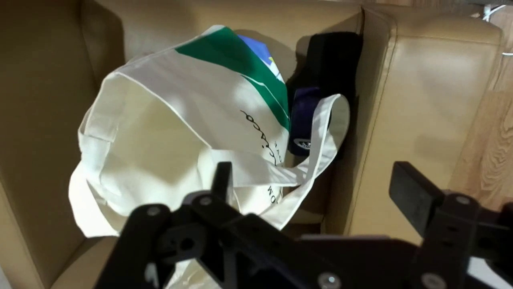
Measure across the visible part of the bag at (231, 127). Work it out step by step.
Actual span ≈ 32.8 cm
Edge pixels: (78, 134), (348, 123)
Apparent span = √((348 − 78)² + (134 − 123)²) = 270 px
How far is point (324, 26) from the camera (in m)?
0.508
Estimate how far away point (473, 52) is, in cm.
26.8
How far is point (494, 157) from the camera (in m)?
0.976
